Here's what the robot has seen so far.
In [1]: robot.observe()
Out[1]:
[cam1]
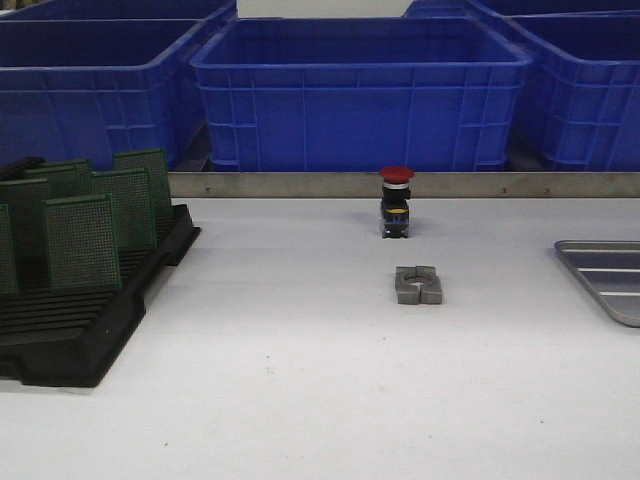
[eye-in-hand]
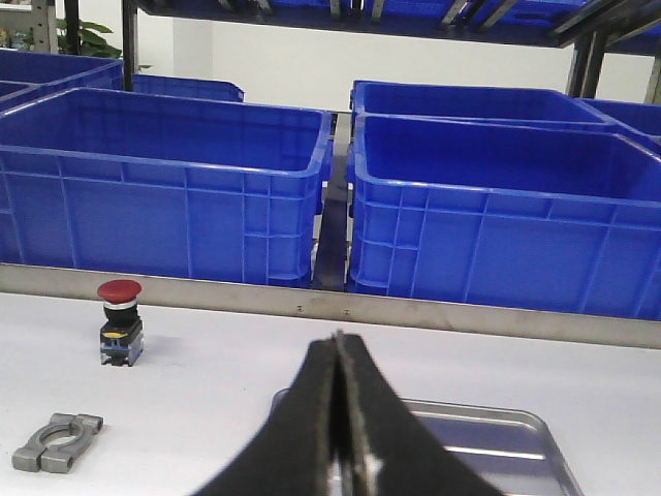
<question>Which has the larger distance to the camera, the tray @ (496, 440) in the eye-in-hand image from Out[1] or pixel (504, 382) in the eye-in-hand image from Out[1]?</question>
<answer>Pixel (504, 382) in the eye-in-hand image from Out[1]</answer>
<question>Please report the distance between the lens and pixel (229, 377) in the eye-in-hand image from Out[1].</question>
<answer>Approximately 0.484m</answer>
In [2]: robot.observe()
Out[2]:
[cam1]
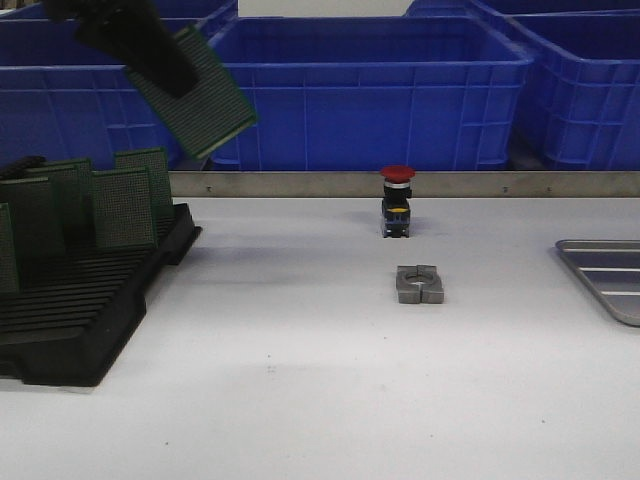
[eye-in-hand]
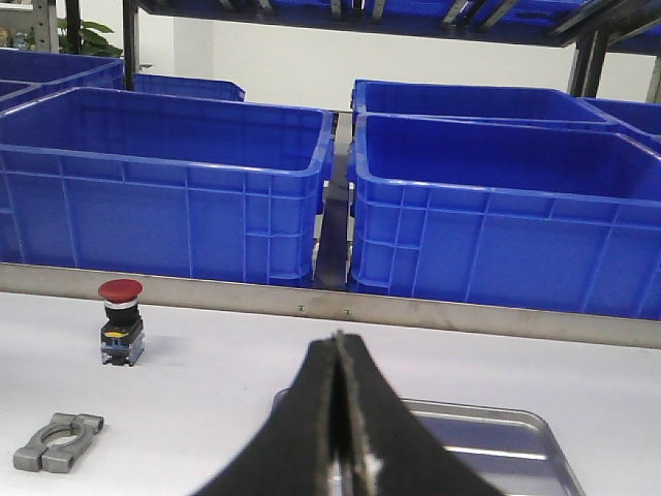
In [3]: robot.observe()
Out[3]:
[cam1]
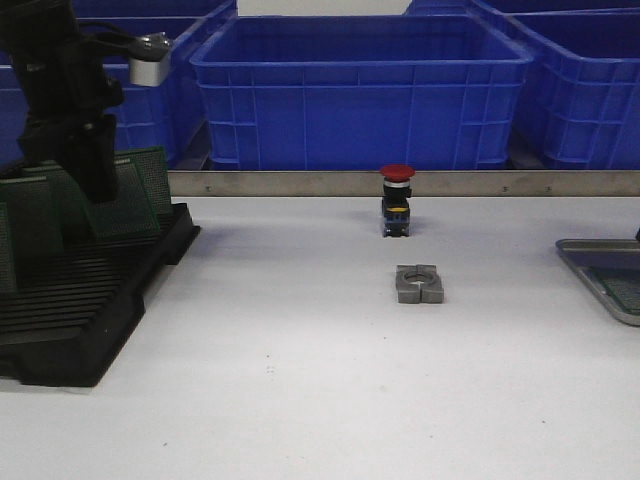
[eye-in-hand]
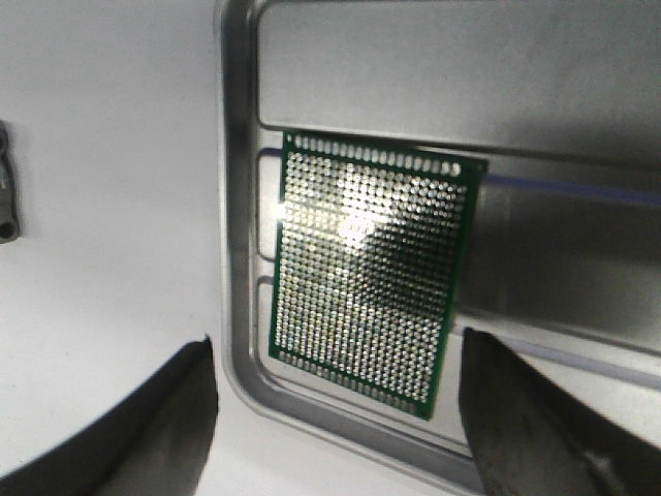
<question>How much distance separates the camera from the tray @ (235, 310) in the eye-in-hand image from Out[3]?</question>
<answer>Approximately 0.180m</answer>
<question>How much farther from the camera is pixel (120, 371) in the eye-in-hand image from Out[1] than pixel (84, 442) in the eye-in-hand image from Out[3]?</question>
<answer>0.405m</answer>
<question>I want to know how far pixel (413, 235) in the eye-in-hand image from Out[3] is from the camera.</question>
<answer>Approximately 0.143m</answer>
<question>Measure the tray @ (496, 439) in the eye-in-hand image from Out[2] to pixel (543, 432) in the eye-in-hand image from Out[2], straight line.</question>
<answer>Approximately 0.043m</answer>
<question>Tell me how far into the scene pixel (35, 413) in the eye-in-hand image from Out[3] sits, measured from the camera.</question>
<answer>Approximately 0.281m</answer>
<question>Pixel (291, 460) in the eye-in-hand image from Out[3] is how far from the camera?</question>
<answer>Approximately 0.194m</answer>
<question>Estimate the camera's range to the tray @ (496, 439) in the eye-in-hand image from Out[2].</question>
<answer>Approximately 0.423m</answer>
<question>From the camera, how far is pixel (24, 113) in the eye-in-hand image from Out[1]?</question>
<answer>Approximately 0.696m</answer>
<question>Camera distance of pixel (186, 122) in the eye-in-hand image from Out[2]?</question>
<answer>Approximately 0.834m</answer>
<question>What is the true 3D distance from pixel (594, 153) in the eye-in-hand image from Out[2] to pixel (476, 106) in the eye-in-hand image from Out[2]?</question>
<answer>Approximately 0.331m</answer>
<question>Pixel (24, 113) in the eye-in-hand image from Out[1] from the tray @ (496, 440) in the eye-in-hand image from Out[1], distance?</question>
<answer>Approximately 0.700m</answer>
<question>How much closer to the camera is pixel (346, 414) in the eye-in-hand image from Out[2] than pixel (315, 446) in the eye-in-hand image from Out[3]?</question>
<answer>0.099m</answer>
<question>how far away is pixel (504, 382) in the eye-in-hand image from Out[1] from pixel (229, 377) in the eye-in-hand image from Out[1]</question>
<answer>Approximately 0.271m</answer>
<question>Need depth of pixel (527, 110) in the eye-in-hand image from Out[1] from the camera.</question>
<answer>Approximately 1.086m</answer>
